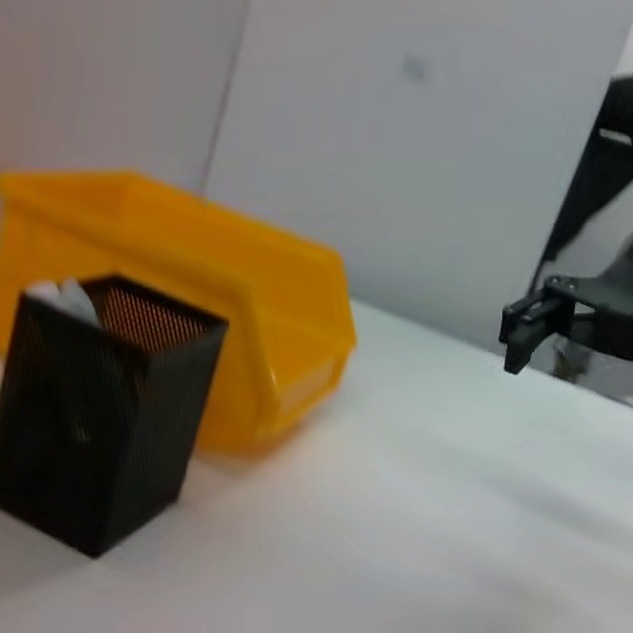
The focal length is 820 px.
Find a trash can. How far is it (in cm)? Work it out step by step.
Pixel: (100, 406)
Edge pixels: (59, 538), (132, 283)
Apparent span = √((132 - 59)² + (538 - 283)²) = 265 px
True span ≈ 13.2 cm
Depth = focal length × true span / apparent span = 820 × 13.2 / 265 = 40.8 cm
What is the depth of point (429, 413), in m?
0.674
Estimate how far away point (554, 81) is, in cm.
88.5
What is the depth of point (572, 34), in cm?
87.2
